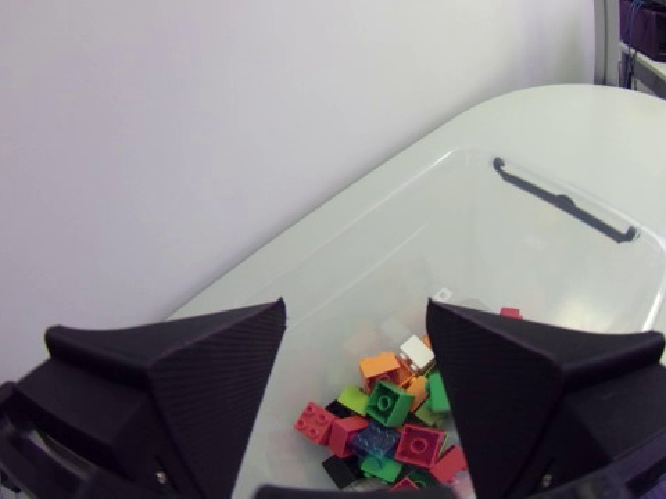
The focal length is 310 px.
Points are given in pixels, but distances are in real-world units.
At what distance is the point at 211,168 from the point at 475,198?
0.342 meters

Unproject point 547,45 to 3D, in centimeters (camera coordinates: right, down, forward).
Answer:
(65.1, -61.9, 64.2)

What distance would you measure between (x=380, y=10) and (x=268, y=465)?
640 millimetres

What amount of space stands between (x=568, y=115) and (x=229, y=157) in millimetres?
640

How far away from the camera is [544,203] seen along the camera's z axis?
0.184 m

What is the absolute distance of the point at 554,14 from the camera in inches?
23.19

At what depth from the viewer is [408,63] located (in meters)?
0.474

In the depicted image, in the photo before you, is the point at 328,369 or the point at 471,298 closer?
the point at 328,369

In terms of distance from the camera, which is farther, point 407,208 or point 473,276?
point 473,276

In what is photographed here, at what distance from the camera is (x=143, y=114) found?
0.317 m

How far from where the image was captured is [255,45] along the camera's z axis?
0.344 metres

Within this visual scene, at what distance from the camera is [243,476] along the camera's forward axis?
270 mm

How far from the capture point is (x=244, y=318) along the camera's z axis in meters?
0.077

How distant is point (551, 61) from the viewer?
0.689 m

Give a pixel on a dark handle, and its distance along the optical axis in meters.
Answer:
[565,201], 0.168 meters

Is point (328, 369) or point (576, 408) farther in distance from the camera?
point (328, 369)

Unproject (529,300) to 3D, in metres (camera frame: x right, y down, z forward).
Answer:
(0.193, 0.054, 0.265)

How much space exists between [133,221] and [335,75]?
1.202 ft
